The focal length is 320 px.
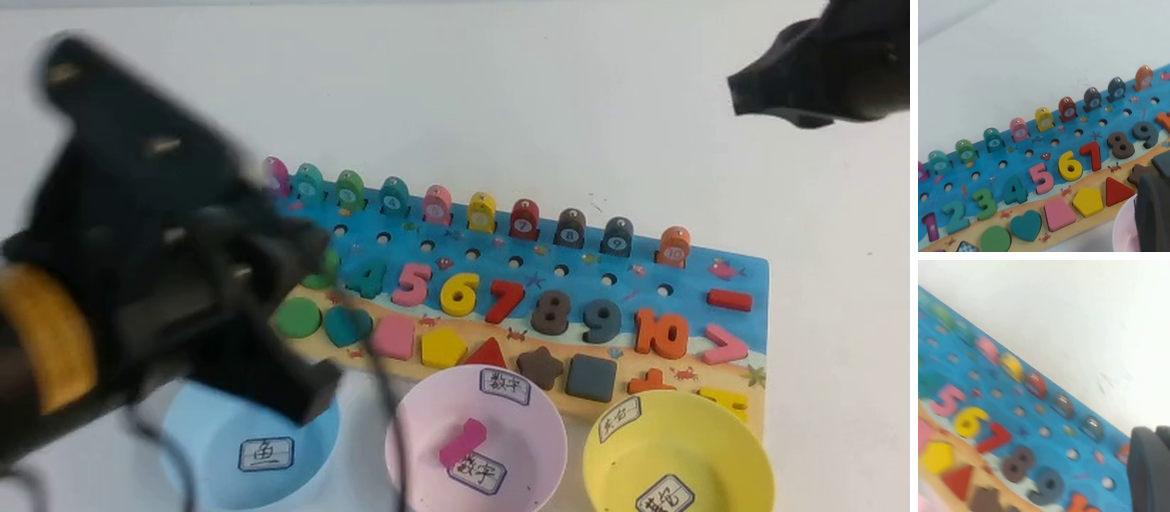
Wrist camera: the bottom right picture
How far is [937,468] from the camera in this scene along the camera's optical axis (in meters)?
0.355

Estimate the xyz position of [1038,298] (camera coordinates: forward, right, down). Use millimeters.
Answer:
(443, -7, -121)

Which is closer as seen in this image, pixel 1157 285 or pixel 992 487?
pixel 992 487

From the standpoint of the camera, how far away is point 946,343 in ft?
1.390

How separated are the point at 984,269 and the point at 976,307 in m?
0.068

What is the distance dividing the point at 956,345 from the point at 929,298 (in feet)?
0.273

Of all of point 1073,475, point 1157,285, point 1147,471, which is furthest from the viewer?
point 1157,285

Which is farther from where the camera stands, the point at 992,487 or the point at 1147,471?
the point at 992,487

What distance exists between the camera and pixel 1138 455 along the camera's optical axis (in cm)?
10.1

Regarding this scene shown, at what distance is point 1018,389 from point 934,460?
127mm

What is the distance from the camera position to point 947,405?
38.6 centimetres

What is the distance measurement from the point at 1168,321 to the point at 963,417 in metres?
0.281

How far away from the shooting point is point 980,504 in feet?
1.094

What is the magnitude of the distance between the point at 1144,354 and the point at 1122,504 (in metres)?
0.177

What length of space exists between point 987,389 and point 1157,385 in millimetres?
201

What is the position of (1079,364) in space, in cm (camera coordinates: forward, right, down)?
(39.7, 4.4, -2.7)

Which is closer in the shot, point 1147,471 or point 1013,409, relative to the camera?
point 1147,471

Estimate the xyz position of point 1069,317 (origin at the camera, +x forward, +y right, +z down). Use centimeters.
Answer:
(42.5, 3.4, -9.1)

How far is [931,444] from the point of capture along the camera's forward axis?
36.7 centimetres

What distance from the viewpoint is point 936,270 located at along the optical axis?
48.3 centimetres

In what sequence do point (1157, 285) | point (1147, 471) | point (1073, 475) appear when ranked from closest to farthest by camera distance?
point (1147, 471), point (1073, 475), point (1157, 285)

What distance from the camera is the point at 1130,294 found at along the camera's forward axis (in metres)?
0.429

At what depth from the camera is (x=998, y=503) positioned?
0.332 metres
